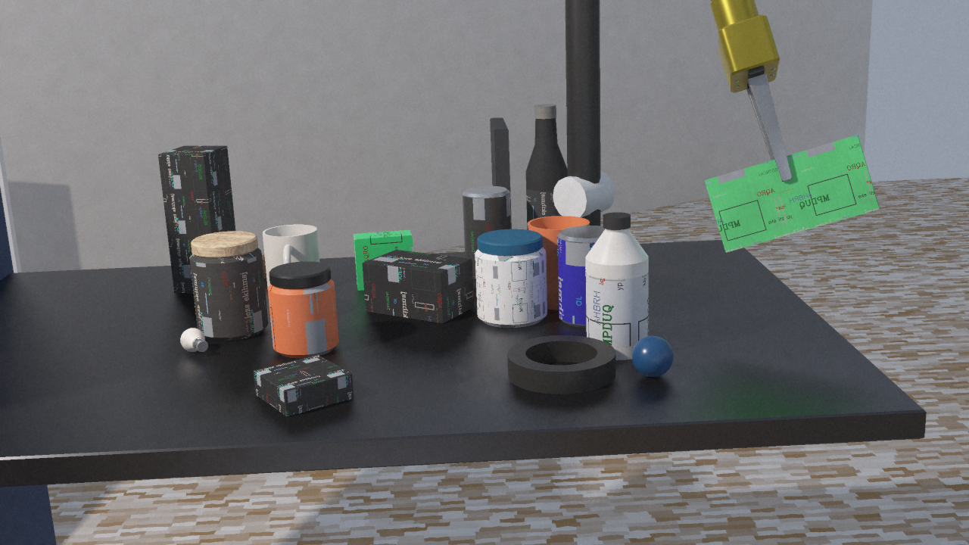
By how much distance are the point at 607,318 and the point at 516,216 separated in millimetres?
4031

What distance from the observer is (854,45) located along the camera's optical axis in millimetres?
6265

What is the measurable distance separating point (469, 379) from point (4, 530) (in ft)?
2.800

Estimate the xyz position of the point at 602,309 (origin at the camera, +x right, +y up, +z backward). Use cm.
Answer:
(12.8, -4.1, -119.3)

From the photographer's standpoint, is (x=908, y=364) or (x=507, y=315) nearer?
(x=507, y=315)

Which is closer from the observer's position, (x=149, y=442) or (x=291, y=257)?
(x=149, y=442)

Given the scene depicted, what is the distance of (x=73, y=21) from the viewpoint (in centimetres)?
395.7

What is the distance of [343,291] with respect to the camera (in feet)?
4.941

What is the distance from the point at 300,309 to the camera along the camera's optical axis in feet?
4.023

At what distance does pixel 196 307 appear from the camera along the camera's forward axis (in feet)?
4.337

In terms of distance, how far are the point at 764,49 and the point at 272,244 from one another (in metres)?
0.682

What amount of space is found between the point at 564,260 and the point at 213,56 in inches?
129.03

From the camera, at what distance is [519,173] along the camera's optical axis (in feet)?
16.965

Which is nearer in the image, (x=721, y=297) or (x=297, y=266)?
(x=297, y=266)

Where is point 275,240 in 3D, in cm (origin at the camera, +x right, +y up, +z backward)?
(-28.0, 4.3, -147.7)

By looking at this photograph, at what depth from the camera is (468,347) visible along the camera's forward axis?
1.263 metres

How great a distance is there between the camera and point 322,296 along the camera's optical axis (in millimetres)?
1234
